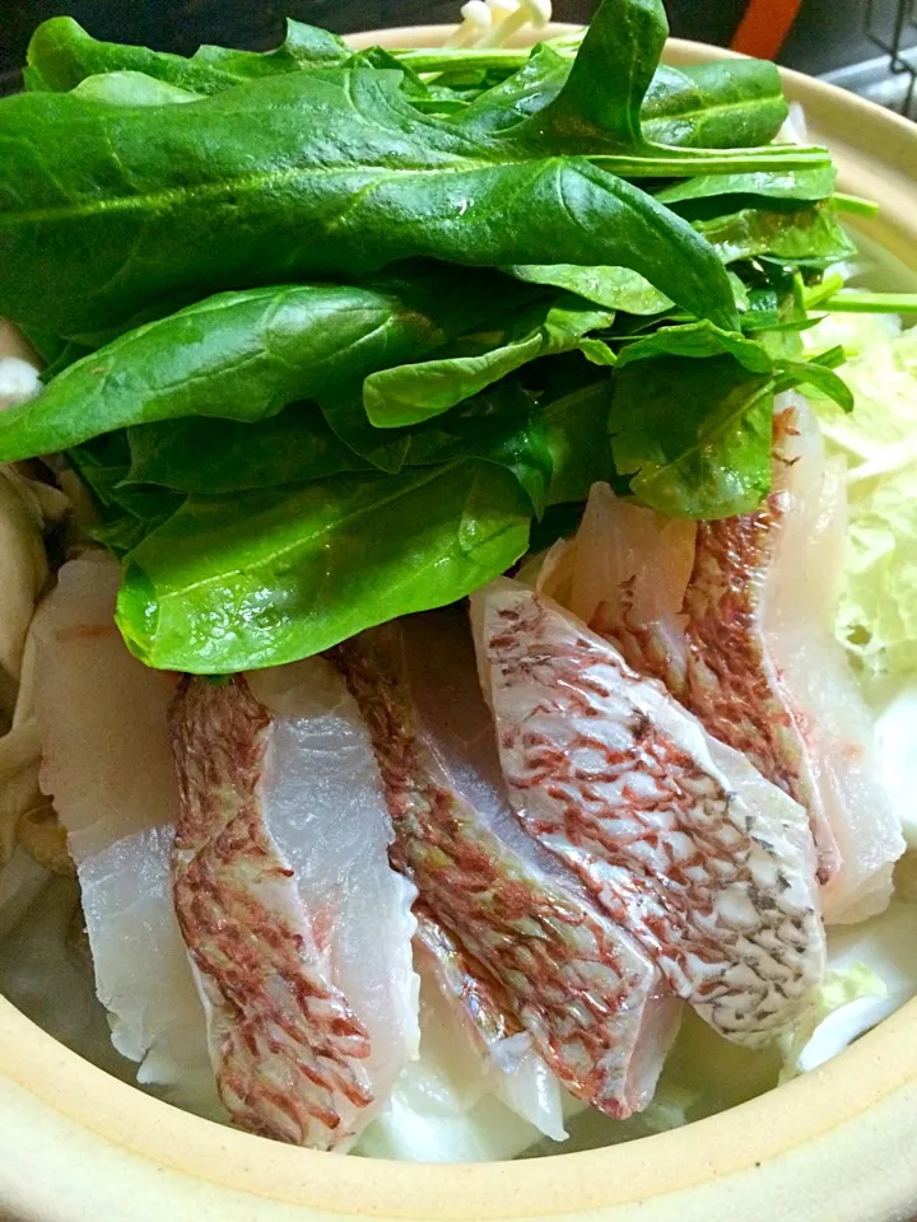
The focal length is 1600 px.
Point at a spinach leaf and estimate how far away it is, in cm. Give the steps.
Location: (329, 457)
Edge pixels: (130, 457), (543, 434)
Apparent size = √((543 − 130)² + (457 − 434)²) = 414 px
True size ≈ 6.7 cm
Distance from the camera = focal length × true size / apparent size = 1600 × 6.7 / 414 = 25.9 cm
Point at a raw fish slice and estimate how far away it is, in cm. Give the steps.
Location: (117, 820)
Edge pixels: (71, 564), (175, 1095)
Apparent size = √((175 − 71)² + (1095 − 564)²) = 541 px
True size ≈ 9.4 cm
Distance from the camera = focal length × true size / apparent size = 1600 × 9.4 / 541 = 27.8 cm
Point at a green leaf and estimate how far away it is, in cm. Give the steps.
Location: (316, 563)
Edge pixels: (117, 616), (526, 505)
Apparent size = √((526 − 117)² + (616 − 505)²) = 424 px
True size ≈ 6.8 cm
Distance from the camera = focal length × true size / apparent size = 1600 × 6.8 / 424 = 25.7 cm
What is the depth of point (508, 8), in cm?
34.9
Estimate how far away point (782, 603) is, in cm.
28.5
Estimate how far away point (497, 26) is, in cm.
34.9
